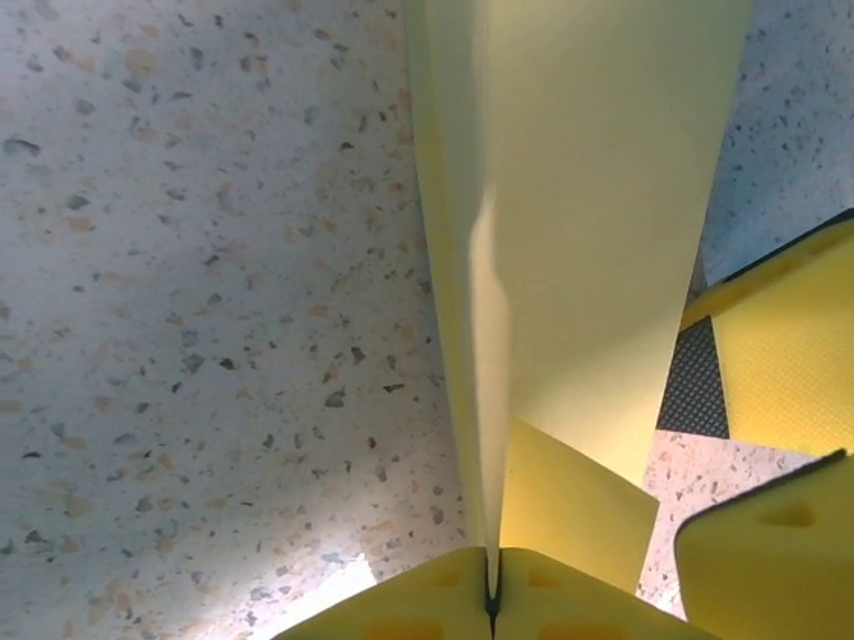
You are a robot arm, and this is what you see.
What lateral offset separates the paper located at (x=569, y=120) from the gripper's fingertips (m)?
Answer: 0.015 metres to the right.
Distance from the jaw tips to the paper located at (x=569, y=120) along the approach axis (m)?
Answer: 0.070 metres.
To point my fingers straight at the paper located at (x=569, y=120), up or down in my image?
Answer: Up.
